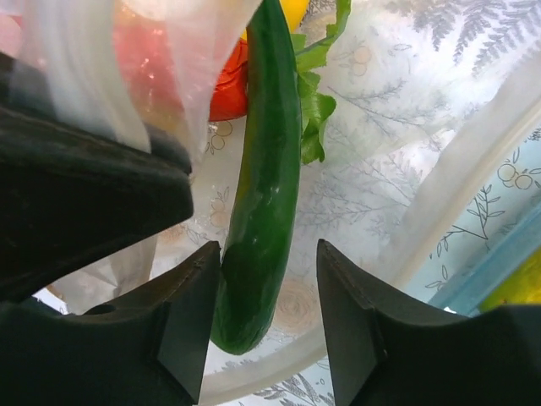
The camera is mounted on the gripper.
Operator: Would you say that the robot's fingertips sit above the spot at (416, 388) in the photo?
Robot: Yes
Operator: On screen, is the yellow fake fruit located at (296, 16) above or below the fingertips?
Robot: Above
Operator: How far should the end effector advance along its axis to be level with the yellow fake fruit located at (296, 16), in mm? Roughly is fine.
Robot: 108 millimetres
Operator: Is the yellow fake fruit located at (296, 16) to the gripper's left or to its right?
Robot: Right
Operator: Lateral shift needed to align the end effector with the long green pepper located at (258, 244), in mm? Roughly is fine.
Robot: 4 millimetres to the left
